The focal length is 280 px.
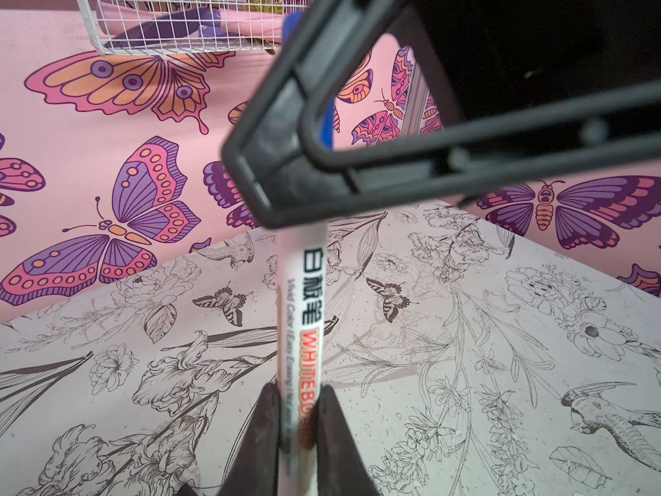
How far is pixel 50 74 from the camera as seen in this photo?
0.991 ft

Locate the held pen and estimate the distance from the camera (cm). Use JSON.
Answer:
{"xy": [305, 308], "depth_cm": 7.7}

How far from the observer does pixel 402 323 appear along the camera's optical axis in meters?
0.435

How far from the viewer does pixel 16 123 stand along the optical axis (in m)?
0.299

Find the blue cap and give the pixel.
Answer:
(327, 125)

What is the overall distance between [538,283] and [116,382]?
2.170 feet

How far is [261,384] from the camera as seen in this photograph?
34.0 centimetres

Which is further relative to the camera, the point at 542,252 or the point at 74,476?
the point at 542,252

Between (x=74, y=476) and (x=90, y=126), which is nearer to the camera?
(x=74, y=476)

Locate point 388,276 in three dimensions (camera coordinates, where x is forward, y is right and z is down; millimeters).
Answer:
(513, 98, 47)

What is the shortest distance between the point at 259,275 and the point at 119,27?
13.91 inches

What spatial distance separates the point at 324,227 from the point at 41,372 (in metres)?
0.463

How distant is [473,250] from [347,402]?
401 mm

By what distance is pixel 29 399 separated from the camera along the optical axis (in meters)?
0.290

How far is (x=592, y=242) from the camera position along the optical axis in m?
0.606

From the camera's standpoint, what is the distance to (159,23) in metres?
0.234

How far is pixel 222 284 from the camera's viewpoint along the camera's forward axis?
459 millimetres

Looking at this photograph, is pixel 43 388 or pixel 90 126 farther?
pixel 90 126

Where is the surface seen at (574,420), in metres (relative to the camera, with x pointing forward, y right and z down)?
(0.353, 0.270, 0.181)
